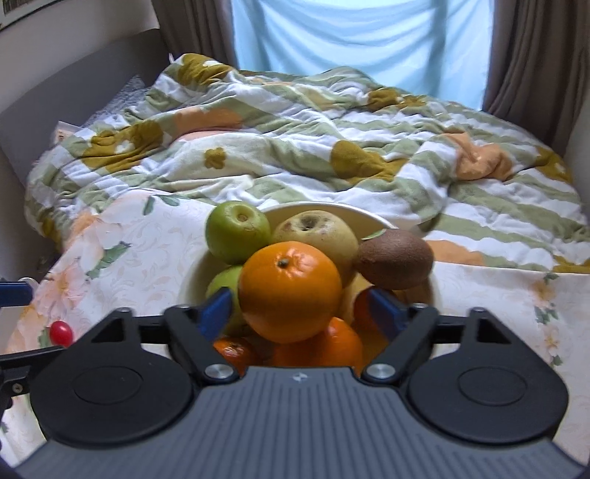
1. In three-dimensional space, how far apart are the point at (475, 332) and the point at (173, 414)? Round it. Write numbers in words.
eight centimetres
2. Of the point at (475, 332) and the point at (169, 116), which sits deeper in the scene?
the point at (169, 116)
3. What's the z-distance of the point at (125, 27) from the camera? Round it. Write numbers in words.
ninety-three centimetres
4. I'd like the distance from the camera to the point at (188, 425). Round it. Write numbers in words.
four centimetres
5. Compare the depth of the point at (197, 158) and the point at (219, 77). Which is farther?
the point at (219, 77)
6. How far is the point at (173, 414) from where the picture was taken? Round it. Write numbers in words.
four centimetres
